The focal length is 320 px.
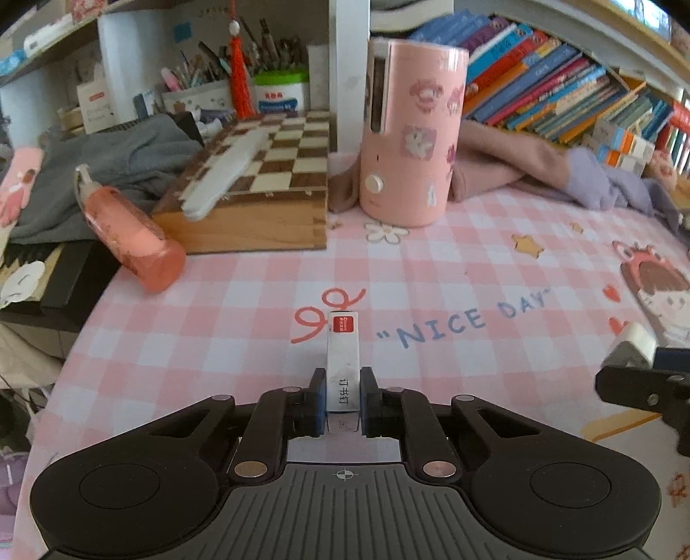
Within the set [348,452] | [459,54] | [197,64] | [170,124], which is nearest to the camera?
[348,452]

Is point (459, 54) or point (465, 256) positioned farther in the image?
point (465, 256)

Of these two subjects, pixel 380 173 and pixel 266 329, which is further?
pixel 380 173

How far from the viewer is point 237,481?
0.178 ft

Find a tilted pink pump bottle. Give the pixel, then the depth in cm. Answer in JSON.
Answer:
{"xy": [133, 241], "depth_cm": 19.8}

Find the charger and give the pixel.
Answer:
[631,346]

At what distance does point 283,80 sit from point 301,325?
0.388 m

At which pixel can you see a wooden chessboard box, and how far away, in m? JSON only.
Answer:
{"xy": [268, 181], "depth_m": 0.245}

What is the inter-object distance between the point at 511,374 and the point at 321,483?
166 millimetres

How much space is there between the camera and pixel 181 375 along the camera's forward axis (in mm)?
176

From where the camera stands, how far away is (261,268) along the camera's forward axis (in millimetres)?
242

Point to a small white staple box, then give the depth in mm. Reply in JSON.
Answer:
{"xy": [342, 357], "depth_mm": 131}

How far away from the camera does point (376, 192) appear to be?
268 millimetres

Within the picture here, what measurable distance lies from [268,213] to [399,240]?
0.111 meters

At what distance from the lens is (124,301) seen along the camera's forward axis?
215 mm

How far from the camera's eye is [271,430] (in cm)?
7.3

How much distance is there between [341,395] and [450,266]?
0.166m

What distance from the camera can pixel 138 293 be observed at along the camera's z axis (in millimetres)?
222

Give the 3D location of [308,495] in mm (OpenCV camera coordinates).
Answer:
(-7, 37, 52)

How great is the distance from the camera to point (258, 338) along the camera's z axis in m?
0.198

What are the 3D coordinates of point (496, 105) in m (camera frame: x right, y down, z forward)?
(0.235, -0.302, 0.403)

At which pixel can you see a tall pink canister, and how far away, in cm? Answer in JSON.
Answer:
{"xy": [410, 138], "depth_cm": 22.2}

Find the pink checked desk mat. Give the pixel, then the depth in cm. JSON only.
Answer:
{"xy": [453, 258], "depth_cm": 25.5}
